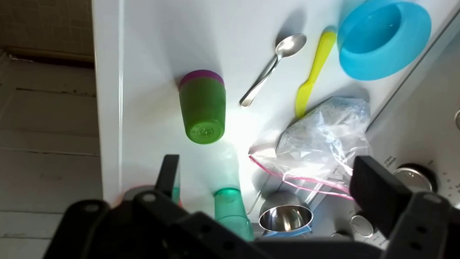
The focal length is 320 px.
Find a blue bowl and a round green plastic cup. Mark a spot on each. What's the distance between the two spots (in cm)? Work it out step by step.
Blue bowl: at (385, 29), depth ≈ 47.3 cm
Round green plastic cup: at (202, 84), depth ≈ 47.9 cm
Difference across the image ≈ 28.1 cm
Depth difference = 47.9 - 47.3 = 0.6 cm
Total distance = sqrt(difference across the image^2 + depth difference^2) = sqrt(28.1^2 + 0.6^2) = 28.1 cm
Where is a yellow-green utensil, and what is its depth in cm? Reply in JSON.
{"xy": [328, 38], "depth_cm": 47.1}
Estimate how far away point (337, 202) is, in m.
0.71
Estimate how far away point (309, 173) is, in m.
0.61
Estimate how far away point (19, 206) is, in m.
1.02
